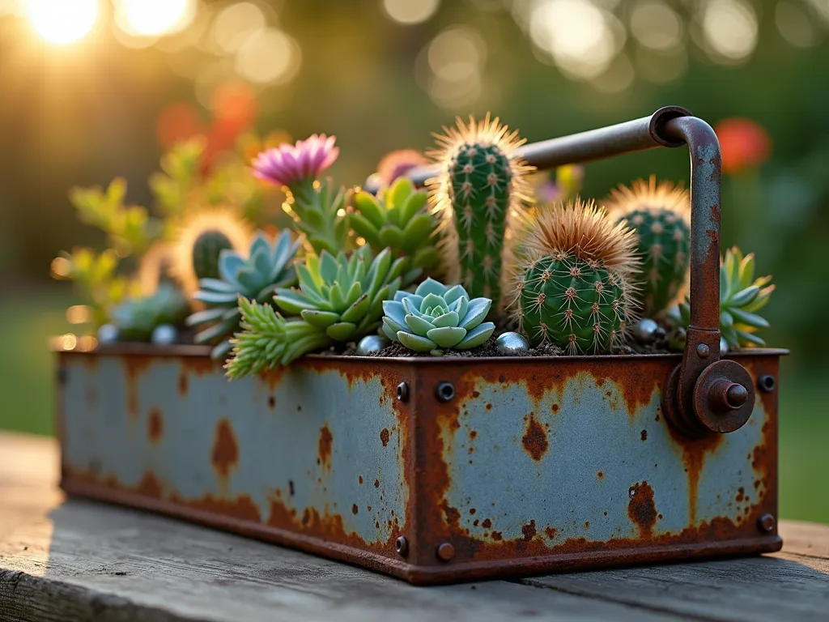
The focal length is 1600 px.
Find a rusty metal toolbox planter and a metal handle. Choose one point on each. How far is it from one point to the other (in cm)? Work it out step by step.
Rusty metal toolbox planter: pixel (455, 436), depth: about 74.0 cm
Metal handle: pixel (700, 252), depth: about 77.7 cm
Gap in the image plane: about 14.8 cm
Depth gap = 77.7 - 74.0 = 3.7 cm
Total distance = sqrt(gap in the image plane^2 + depth gap^2) = sqrt(14.8^2 + 3.7^2) = 15.3 cm
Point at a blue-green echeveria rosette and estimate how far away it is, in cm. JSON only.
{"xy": [437, 318], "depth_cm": 75.5}
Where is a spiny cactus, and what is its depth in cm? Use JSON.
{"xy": [478, 201], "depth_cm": 83.7}
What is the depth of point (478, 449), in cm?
74.6
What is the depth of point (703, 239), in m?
0.78
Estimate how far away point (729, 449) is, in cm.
81.4
